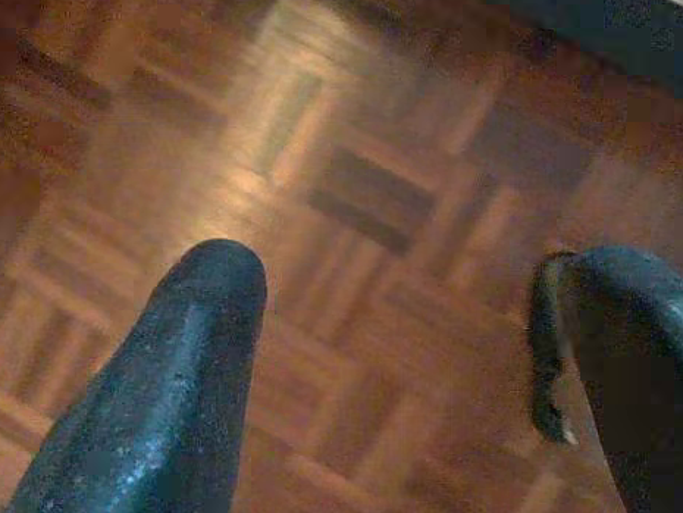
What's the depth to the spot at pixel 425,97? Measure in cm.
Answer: It's about 62.3 centimetres away.
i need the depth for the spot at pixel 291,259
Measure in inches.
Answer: Depth: 25.7 inches.
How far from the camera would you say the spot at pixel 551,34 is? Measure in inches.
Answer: Close to 23.7 inches.
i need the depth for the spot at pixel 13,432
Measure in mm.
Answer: About 718 millimetres from the camera.
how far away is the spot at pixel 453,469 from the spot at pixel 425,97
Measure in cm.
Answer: 41.2 centimetres
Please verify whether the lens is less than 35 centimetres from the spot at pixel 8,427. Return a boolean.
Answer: False
